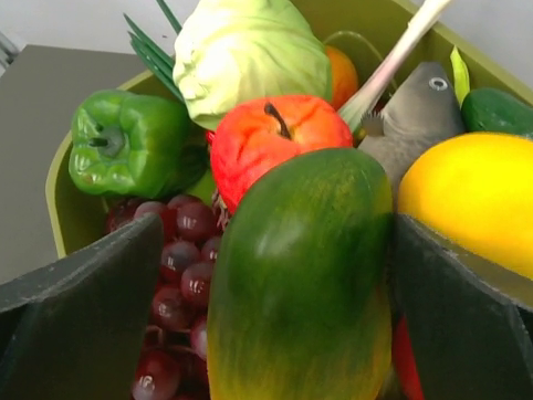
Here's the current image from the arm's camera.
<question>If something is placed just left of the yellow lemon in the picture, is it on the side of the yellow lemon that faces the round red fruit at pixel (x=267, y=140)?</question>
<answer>yes</answer>
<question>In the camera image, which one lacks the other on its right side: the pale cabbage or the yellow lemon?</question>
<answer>the yellow lemon</answer>
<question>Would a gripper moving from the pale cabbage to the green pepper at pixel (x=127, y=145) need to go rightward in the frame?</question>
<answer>no</answer>
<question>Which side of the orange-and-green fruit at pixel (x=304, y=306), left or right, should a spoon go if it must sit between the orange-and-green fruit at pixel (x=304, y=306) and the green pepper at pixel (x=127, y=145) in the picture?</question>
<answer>left</answer>
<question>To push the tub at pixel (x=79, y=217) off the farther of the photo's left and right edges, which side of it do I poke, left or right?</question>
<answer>left</answer>
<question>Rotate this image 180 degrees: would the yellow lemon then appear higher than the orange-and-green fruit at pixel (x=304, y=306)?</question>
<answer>no</answer>
